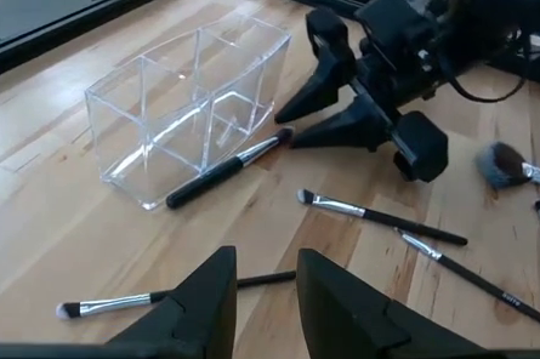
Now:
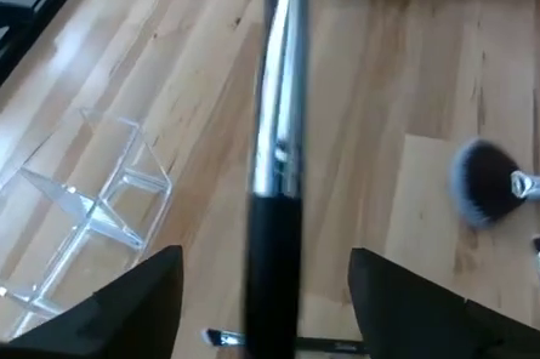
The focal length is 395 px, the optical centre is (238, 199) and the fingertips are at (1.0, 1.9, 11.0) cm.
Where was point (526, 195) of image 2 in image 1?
[531, 176]
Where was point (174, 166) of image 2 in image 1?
[271, 98]
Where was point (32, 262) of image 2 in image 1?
[155, 113]
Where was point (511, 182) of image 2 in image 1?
[522, 167]
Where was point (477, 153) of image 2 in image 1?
[500, 147]
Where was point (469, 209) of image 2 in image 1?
[494, 171]
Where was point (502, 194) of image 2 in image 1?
[517, 171]
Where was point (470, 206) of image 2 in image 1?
[495, 170]
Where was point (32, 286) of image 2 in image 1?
[154, 128]
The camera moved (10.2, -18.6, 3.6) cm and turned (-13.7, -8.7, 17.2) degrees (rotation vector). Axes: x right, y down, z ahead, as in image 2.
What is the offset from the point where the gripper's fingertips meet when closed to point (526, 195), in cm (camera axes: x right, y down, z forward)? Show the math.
In image 1: (531, 176)
Lens distortion: small
Without the rotation = (531, 176) rotated by (13.7, 8.7, -17.2) degrees = (624, -50)
Parallax in y = -50 - 195 = -245 px
Pixels from centre = -50 - 199 = -249 px
Depth = (focal length * move down - pixels from centre * move ahead) / parallax = (395 * (-18.6) - (-249) * 3.6) / (-245) = (-7347 - (-896.4)) / (-245) = -6450.6 / (-245) = 26.3 cm
Right of the camera ~ 19.5 cm
Down from the camera ~ -0.3 cm
Offset = (right, down, depth) - fingertips = (19.5, -0.3, 26.3) - (1.0, 1.9, 11.0) = (18.5, -2.2, 15.3) cm
Between the fingers? no
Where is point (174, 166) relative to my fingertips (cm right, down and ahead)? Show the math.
In image 1: (271, 98)
Lens distortion: small
Without the rotation = (271, 98) rotated by (13.7, 8.7, -17.2) degrees = (288, -29)
Parallax in y = -29 - 166 = -195 px
Pixels from centre = -29 - 199 = -228 px
Depth = (focal length * move down - pixels from centre * move ahead) / parallax = (395 * (-18.6) - (-228) * 3.6) / (-195) = (-7347 - (-820.8)) / (-195) = -6526.2 / (-195) = 33.5 cm
Right of the camera = (x - centre x) * depth / focal length = (174 - 238) * 33.5 / 395 = -5.4 cm
Down from the camera = (y - centre y) * depth / focal length = (166 - 199) * 33.5 / 395 = -2.8 cm
Offset = (right, down, depth) - fingertips = (-5.4, -2.8, 33.5) - (1.0, 1.9, 11.0) = (-6.4, -4.7, 22.5) cm
Between the fingers? no
